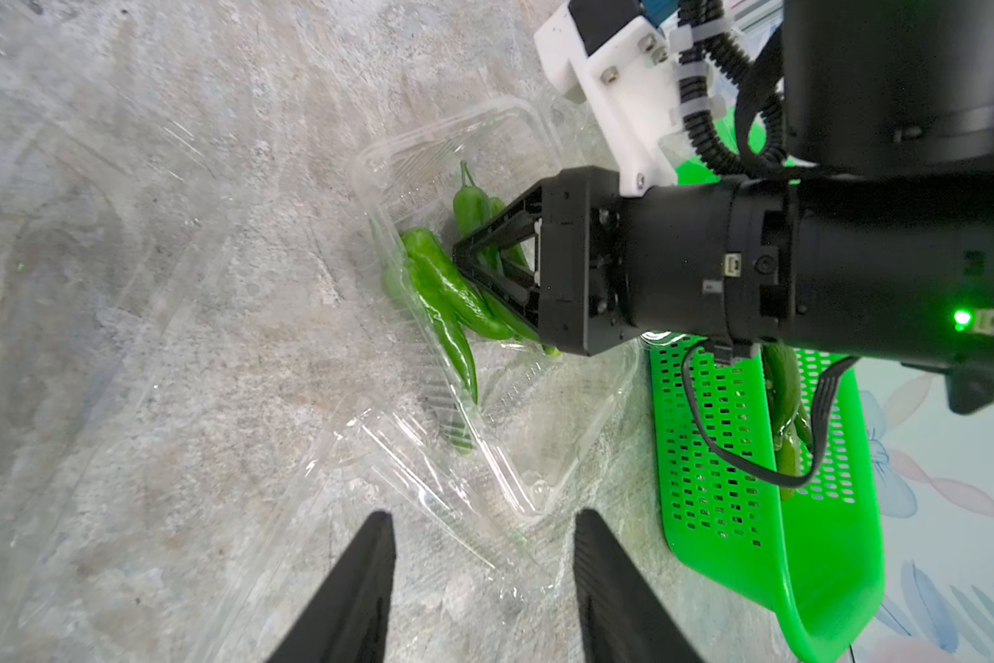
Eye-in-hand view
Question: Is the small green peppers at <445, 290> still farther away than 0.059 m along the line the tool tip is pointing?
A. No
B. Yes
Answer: B.

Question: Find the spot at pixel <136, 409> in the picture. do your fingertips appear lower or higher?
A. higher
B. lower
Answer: B.

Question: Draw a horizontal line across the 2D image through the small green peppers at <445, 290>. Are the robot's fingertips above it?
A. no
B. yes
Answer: A.

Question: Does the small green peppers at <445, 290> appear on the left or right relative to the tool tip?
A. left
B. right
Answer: A.

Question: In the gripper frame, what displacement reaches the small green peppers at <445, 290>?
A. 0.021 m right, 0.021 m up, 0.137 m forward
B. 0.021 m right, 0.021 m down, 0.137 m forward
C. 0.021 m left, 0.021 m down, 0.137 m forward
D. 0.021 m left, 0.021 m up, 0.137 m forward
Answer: C.

